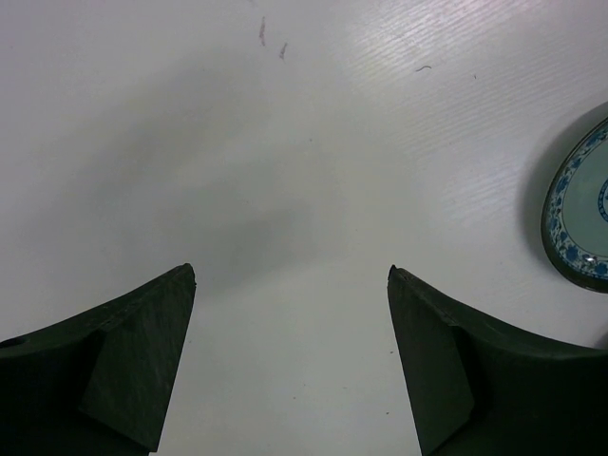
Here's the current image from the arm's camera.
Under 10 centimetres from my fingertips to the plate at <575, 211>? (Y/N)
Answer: N
